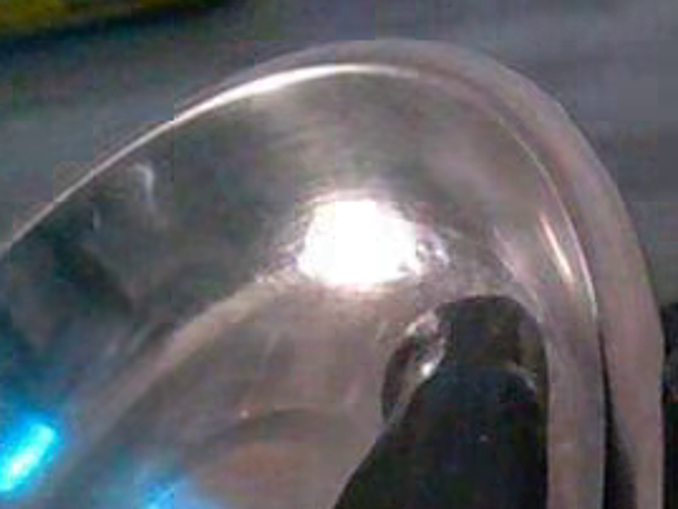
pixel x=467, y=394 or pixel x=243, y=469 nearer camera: Pixel x=467, y=394.
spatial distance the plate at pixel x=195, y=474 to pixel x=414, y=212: 5.9 centimetres.
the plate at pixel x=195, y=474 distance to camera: 17.1 centimetres.
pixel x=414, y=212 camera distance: 15.0 centimetres.
